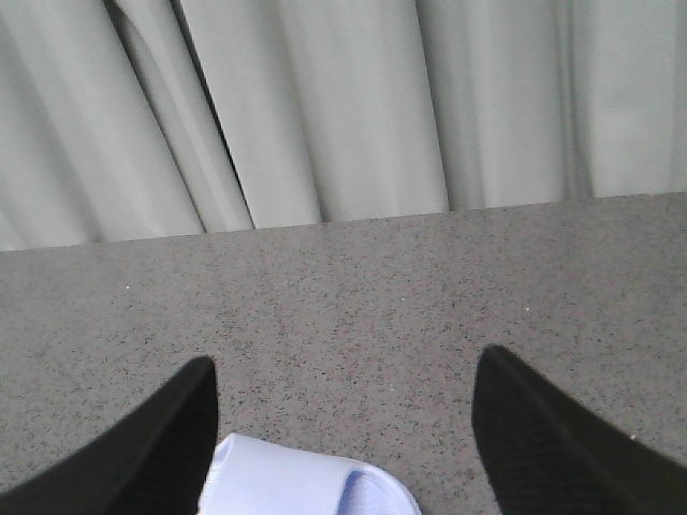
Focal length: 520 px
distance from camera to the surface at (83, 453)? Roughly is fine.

3 in

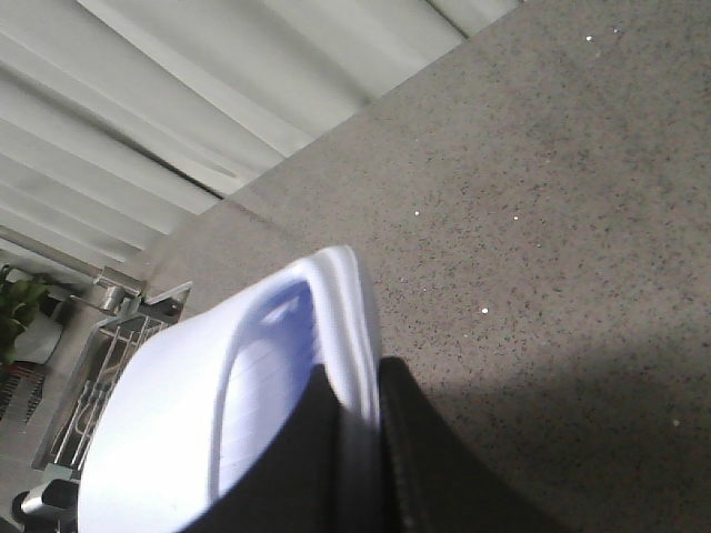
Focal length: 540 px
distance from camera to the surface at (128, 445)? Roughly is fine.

6 in

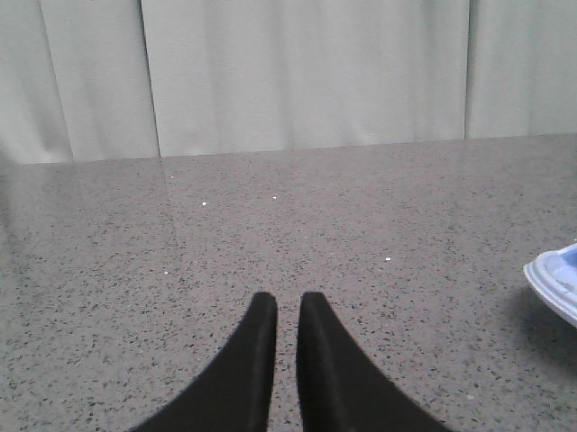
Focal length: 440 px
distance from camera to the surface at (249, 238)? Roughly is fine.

15 in

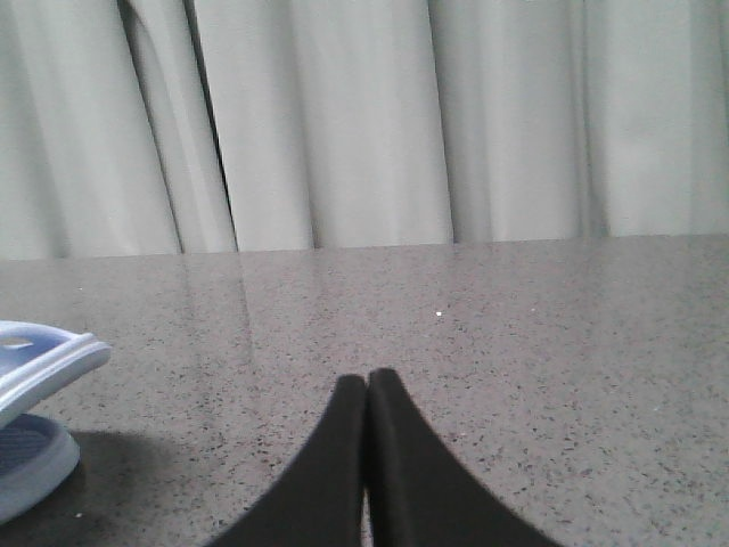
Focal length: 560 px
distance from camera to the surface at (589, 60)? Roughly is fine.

23 in

